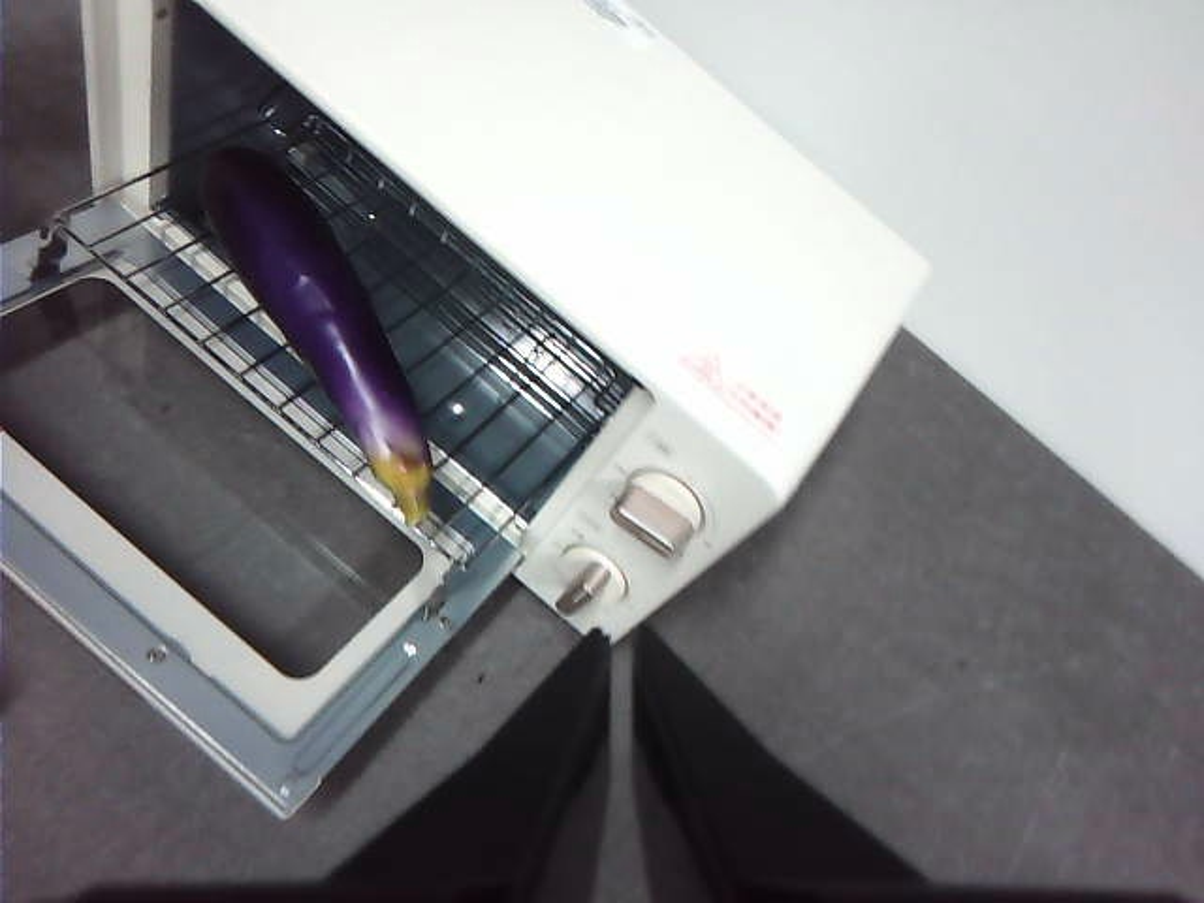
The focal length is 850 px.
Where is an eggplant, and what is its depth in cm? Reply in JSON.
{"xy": [286, 254], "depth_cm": 37.7}
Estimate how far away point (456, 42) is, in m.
0.368
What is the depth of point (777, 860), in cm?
6.7
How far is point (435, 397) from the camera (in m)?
0.430
